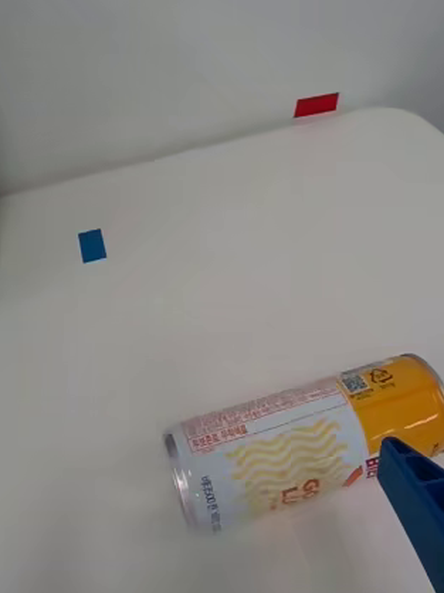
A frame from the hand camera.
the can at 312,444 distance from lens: 10.0 inches
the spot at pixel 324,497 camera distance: 11.2 inches
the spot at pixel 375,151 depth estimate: 20.0 inches
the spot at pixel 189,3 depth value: 17.4 inches
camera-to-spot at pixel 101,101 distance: 18.6 inches
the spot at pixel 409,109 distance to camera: 23.3 inches
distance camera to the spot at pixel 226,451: 9.8 inches
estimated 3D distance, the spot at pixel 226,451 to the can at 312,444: 1.5 inches
